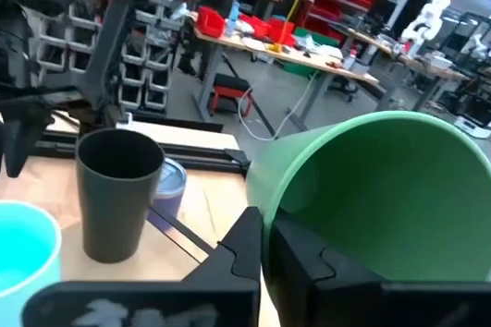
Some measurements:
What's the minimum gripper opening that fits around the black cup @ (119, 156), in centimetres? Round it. 6
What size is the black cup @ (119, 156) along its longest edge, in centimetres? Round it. 14
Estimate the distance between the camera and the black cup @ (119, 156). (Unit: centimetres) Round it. 30
